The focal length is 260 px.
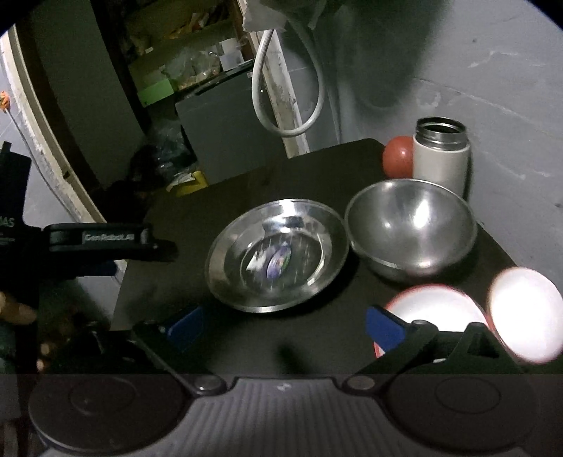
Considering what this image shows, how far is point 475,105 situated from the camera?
19.2 centimetres

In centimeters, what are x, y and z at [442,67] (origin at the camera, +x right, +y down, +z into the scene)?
(18.2, -20.6, 21.0)

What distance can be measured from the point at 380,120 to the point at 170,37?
178.4 centimetres

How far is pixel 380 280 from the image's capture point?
24.2 cm

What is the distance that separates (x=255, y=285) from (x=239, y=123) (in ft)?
2.955

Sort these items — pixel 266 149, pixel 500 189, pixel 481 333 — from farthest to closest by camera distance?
pixel 266 149 > pixel 500 189 > pixel 481 333

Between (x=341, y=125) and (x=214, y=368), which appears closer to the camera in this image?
(x=214, y=368)

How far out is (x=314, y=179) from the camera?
403 millimetres

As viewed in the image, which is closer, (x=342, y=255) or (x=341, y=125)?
(x=342, y=255)

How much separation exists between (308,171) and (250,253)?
193 millimetres

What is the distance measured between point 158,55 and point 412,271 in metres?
2.055

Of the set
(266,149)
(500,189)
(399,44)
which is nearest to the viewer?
(500,189)

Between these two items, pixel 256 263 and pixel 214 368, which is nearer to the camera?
pixel 214 368

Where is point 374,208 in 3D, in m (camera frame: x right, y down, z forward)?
(0.093, -0.038, 0.260)

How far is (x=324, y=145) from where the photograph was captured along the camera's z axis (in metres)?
0.731

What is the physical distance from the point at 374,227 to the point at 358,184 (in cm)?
13.0

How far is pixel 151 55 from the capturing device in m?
1.315

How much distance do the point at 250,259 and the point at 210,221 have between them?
0.124 m

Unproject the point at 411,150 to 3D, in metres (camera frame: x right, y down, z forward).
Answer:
(0.159, -0.119, 0.289)

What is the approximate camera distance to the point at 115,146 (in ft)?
4.741

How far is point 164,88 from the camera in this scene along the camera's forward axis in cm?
143.4

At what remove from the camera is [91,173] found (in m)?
0.742

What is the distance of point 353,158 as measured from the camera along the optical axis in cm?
42.3
